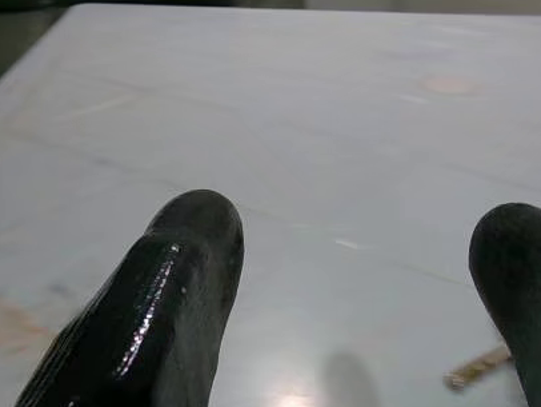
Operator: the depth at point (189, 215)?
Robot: 9.0 cm.
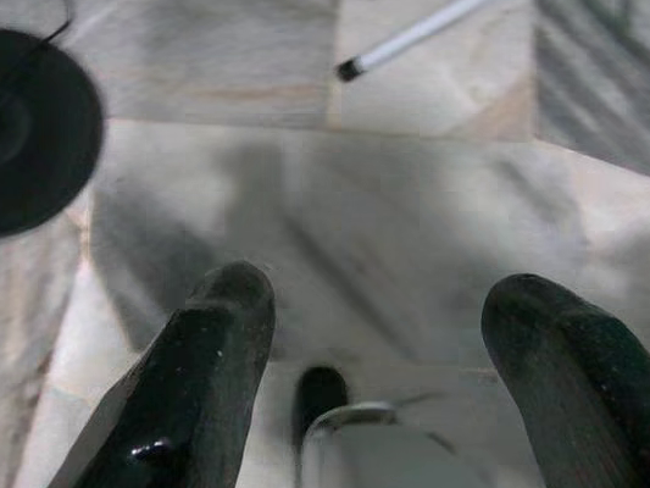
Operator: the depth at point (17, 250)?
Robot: 63.6 cm.
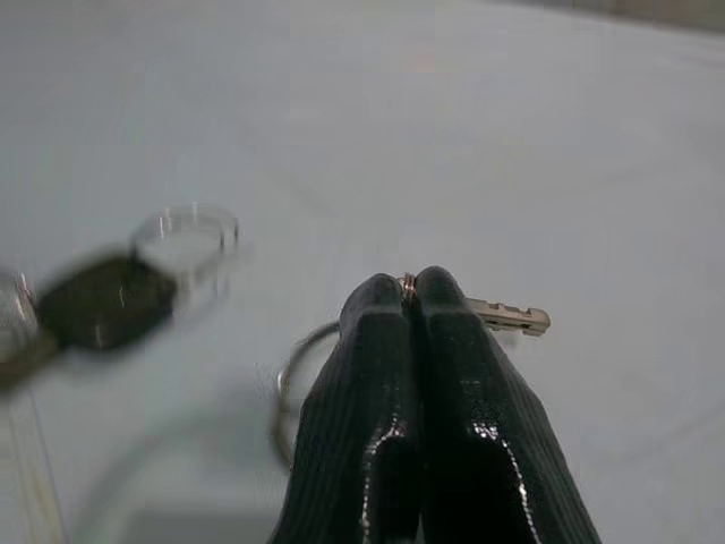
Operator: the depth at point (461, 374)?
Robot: 6.4 cm.
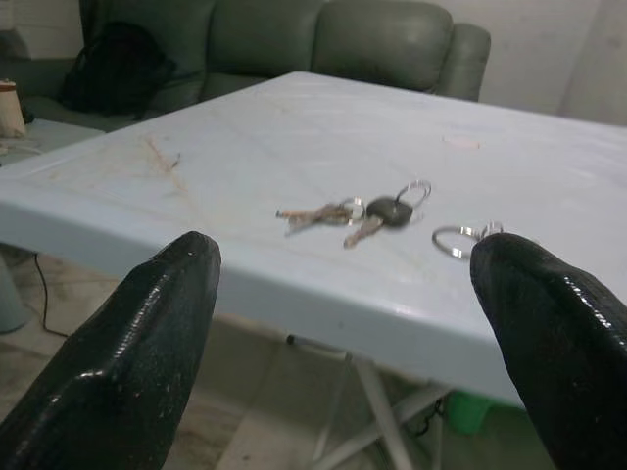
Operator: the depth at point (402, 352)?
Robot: 21.6 cm.
